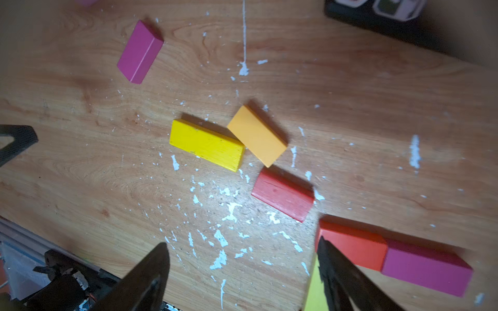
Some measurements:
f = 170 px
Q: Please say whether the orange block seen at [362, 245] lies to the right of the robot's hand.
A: Yes.
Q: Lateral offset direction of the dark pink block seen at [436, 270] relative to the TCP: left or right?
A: Right.
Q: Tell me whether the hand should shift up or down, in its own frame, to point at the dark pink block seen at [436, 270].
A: Down.
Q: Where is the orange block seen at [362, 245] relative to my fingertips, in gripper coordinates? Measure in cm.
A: 11.2 centimeters right, 6.1 centimeters down, 5.1 centimeters forward.
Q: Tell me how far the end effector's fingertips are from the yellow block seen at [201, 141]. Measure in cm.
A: 13.2 centimeters.
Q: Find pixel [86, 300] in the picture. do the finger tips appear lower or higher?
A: Higher.
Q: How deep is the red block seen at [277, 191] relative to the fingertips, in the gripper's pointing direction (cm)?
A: 8.5 centimeters.
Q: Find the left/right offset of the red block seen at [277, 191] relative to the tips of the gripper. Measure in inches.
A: 1.3 inches right.
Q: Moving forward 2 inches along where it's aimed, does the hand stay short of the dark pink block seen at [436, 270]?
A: No.
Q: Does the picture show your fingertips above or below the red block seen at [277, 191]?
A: Below.
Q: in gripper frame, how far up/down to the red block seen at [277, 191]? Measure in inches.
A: 1.1 inches down.
